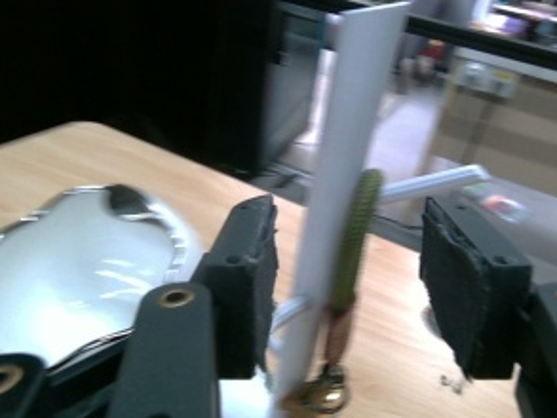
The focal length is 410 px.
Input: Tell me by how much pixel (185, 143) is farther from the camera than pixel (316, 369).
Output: I'd say 129 cm.
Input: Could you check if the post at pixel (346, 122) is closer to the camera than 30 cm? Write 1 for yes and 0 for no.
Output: 1
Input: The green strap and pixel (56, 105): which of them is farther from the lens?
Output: Pixel (56, 105) sits farther back.
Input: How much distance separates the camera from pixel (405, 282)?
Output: Approximately 40 cm.
